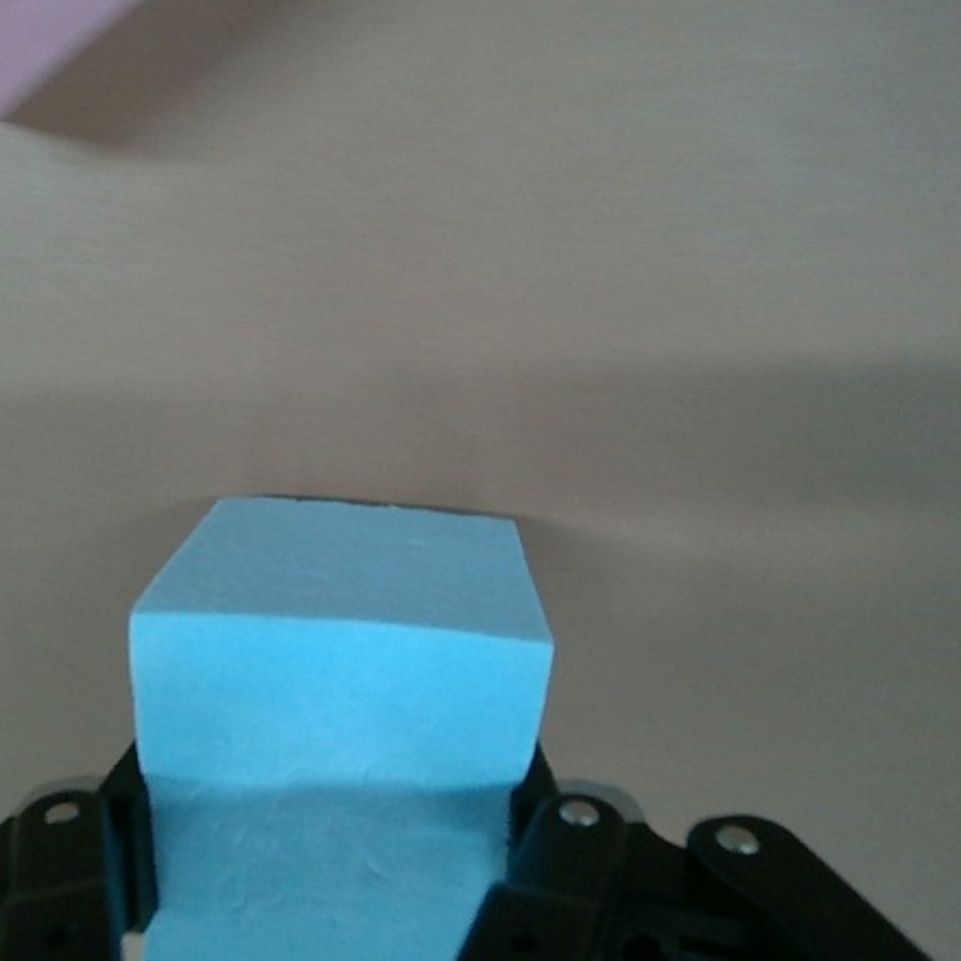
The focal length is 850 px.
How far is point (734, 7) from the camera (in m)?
0.159
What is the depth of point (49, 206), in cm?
17.0
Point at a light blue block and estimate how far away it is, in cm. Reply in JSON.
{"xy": [341, 660], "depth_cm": 11.9}
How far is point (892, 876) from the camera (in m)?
0.192
